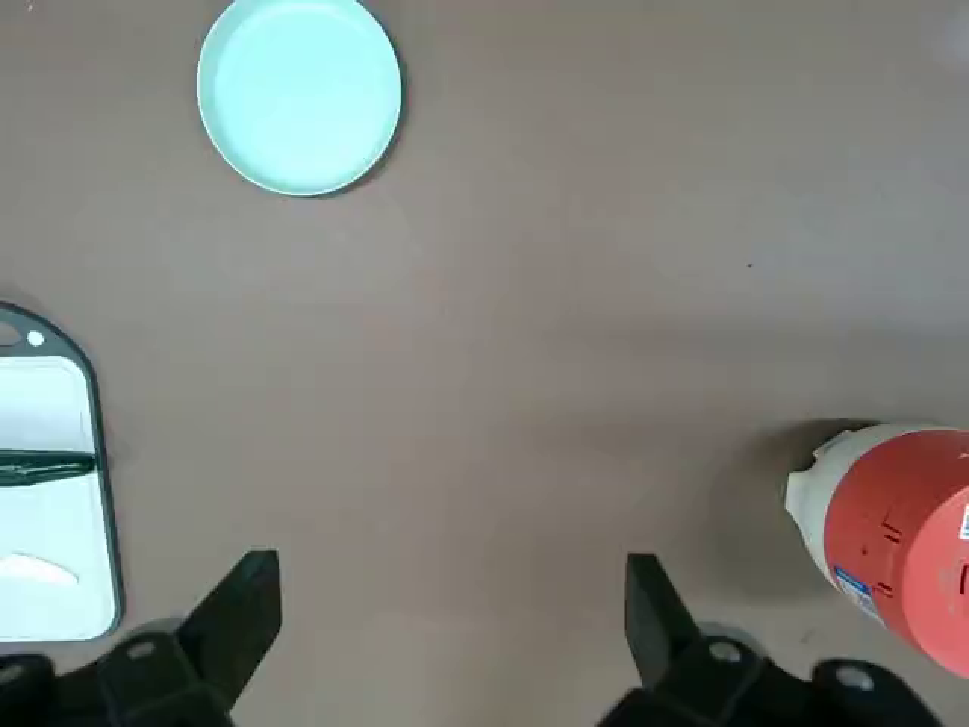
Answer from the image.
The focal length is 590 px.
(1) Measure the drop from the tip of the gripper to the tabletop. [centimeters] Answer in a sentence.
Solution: The drop is 43.6 centimetres.
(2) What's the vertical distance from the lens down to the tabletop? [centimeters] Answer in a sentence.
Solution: It's 58.3 centimetres up.
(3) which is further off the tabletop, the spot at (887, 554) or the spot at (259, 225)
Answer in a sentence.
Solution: It's the spot at (887, 554).
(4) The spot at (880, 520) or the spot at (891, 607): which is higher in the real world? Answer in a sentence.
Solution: It's the spot at (891, 607).
